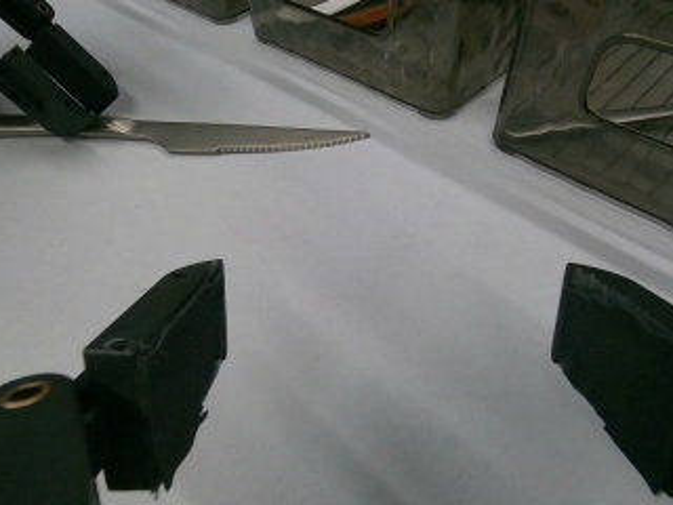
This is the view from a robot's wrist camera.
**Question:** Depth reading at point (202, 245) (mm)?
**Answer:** 181 millimetres

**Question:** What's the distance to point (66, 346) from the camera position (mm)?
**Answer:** 156 millimetres

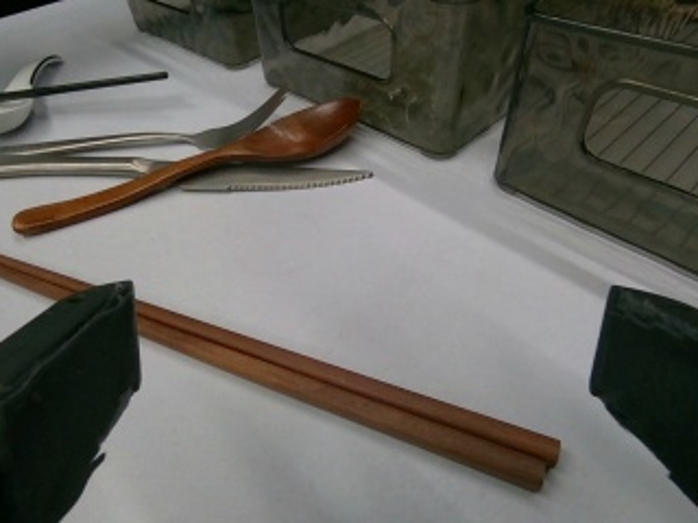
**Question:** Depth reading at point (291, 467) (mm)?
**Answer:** 140 millimetres

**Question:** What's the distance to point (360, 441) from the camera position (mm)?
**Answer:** 145 millimetres

